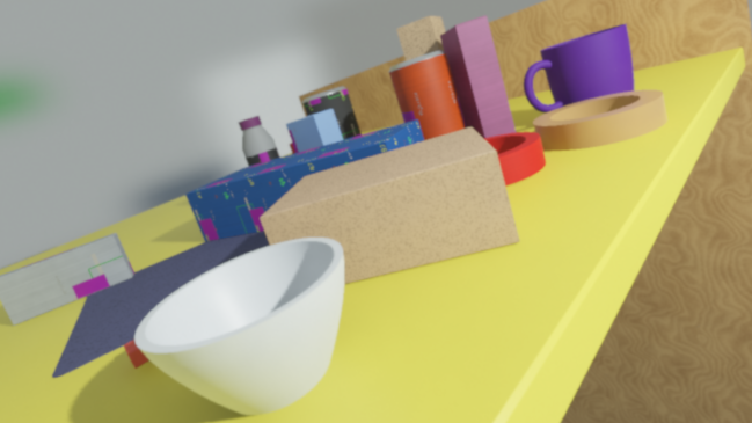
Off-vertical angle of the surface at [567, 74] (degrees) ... 2
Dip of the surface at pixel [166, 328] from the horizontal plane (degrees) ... 72
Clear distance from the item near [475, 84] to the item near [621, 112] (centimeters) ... 2
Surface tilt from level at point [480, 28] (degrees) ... 90
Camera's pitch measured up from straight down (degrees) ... 74
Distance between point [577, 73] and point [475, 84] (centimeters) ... 12
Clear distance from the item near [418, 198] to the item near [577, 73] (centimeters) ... 19
